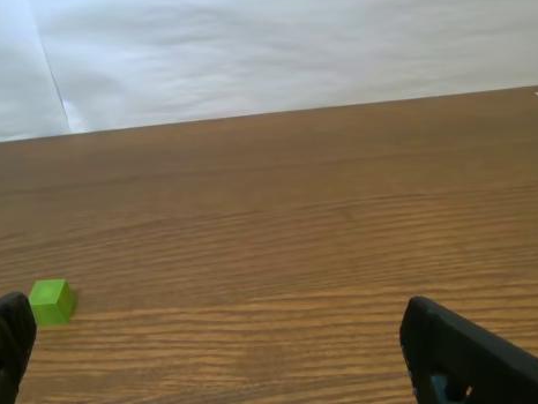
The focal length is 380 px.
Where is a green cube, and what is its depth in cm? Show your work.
Location: (51, 294)
Edge pixels: (51, 279), (51, 324)
Apparent span = 324 − 279 = 45 px
Real span ≈ 3.6 cm
Depth = focal length × real span ÷ apparent span = 380 × 3.6 ÷ 45 = 30.4 cm
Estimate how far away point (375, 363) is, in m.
0.257
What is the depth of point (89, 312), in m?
0.317
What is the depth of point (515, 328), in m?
0.268
